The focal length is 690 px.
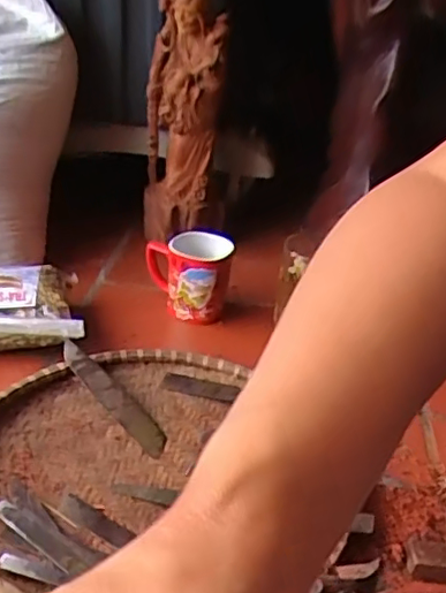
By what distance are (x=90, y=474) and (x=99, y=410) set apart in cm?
8.0

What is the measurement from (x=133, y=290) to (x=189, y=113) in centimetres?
23.6

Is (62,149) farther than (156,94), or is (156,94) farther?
(62,149)

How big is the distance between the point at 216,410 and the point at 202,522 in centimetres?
51.8

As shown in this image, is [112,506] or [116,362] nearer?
[112,506]

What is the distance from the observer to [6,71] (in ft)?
2.78

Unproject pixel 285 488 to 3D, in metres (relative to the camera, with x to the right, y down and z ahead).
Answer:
(0.016, 0.049, 0.170)

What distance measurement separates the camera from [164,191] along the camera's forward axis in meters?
0.95

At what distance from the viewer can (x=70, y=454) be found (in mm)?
613

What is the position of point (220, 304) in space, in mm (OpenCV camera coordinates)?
(-3, 10, 812)

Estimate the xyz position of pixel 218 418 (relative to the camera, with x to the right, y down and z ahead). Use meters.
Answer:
(-0.005, 0.120, 0.666)

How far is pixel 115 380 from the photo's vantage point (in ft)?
2.27

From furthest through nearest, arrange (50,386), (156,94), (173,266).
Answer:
1. (156,94)
2. (173,266)
3. (50,386)

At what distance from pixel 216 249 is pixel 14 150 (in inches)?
12.71

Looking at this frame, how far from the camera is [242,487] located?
165mm

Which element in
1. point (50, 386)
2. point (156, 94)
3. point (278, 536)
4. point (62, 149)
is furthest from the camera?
point (62, 149)

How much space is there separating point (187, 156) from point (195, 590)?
2.688 feet

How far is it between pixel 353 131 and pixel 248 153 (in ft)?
0.49

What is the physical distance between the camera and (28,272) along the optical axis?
764mm

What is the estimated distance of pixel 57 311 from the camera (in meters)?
0.72

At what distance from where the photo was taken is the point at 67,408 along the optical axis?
0.66m

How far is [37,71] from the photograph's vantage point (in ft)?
2.86

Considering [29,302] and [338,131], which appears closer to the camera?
[29,302]
